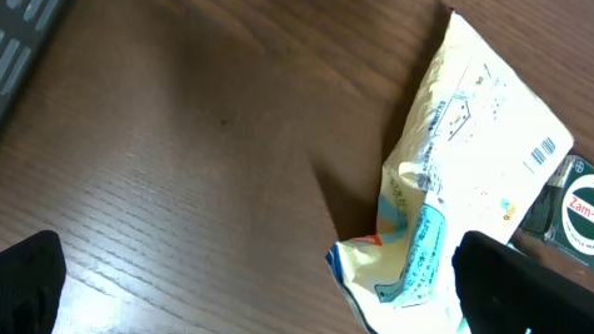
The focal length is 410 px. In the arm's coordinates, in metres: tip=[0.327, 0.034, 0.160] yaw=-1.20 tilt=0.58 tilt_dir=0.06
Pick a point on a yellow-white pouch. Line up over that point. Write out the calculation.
Yellow-white pouch: at (484, 144)
Where the gripper would land: (202, 187)
Error right in the picture ≈ 0.169 m
Error up in the picture ≈ 0.029 m
Picture right, in the arm's axes = (cos(yaw), sin(yaw)) = (cos(-1.20), sin(-1.20)) = (0.362, -0.932)
Picture up, in the arm's axes = (-sin(yaw), cos(yaw)) = (0.932, 0.362)
Move = error right * picture right + error up * picture up = 0.169 * (0.362, -0.932) + 0.029 * (0.932, 0.362) = (0.088, -0.147) m
Goal = tip + move = (0.327, 0.034) + (0.088, -0.147) = (0.415, -0.113) m
Length of the move = sqrt(0.088^2 + (-0.147)^2) = 0.171 m
Lined up before the move (within 0.02 m)? 0.171 >= 0.02, so no
